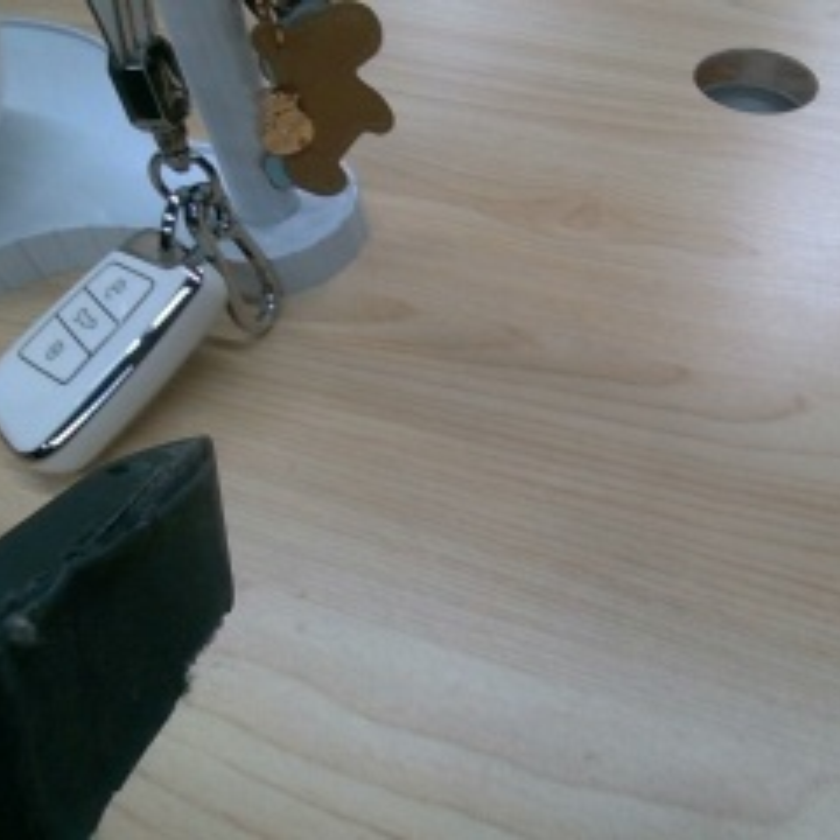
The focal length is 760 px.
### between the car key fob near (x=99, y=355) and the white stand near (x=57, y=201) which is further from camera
The white stand

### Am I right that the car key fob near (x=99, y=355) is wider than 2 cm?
Yes

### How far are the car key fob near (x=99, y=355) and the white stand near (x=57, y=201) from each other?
9.1 cm

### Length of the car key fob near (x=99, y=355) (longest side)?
6.2 cm

